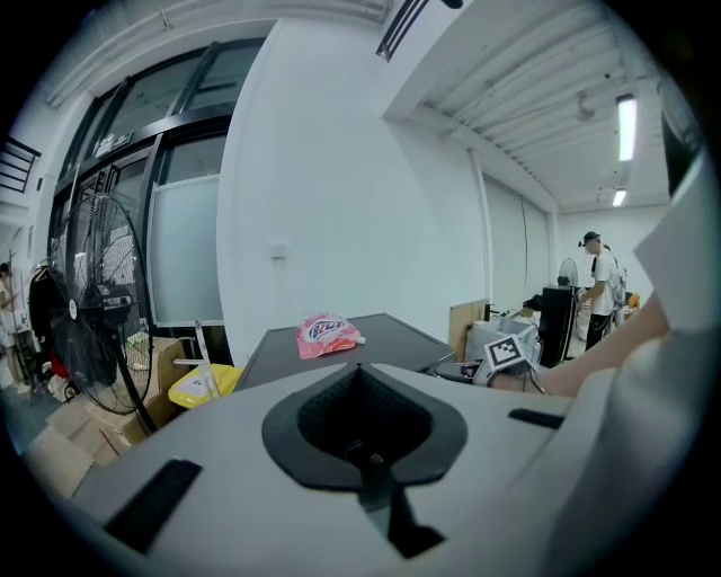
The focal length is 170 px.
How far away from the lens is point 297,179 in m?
0.937

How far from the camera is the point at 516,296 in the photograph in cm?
214.3

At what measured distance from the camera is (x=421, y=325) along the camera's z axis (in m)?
1.312

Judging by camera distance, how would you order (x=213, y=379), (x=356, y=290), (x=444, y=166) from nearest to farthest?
(x=213, y=379)
(x=356, y=290)
(x=444, y=166)

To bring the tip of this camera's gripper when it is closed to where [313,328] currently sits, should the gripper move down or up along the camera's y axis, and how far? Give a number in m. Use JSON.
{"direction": "down", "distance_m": 0.103}

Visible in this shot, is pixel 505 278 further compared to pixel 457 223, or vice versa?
pixel 505 278

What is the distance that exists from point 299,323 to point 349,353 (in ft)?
2.095

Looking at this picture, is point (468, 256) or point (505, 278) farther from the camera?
point (505, 278)

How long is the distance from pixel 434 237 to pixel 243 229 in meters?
1.360

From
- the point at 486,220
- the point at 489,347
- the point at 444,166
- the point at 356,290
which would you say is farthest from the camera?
the point at 486,220

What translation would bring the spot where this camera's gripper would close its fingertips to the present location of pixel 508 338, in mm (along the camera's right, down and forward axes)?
(270, 47, 140)

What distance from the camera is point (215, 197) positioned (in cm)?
102.4

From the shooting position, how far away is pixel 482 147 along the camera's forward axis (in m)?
1.356

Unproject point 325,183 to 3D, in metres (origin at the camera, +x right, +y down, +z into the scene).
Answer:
(-0.226, -0.660, 0.992)

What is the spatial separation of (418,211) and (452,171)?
2.187 ft

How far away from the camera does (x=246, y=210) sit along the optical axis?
0.862 m

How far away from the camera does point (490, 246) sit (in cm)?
151.3

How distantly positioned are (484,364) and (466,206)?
1.669 meters

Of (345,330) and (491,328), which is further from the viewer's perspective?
(491,328)

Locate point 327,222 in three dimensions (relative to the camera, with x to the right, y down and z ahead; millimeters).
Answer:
(-206, -393, 1023)

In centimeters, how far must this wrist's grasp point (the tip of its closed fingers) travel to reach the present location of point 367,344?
45.7

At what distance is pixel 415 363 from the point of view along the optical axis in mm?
407

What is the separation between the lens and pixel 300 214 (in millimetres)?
967

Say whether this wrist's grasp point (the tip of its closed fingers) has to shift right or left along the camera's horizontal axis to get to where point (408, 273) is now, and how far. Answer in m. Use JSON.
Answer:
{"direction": "right", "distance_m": 0.351}

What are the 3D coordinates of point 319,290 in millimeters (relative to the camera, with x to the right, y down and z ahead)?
(-254, 33, 1045)

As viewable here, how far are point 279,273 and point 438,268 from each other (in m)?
1.188

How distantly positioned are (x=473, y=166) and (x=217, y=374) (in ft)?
9.371
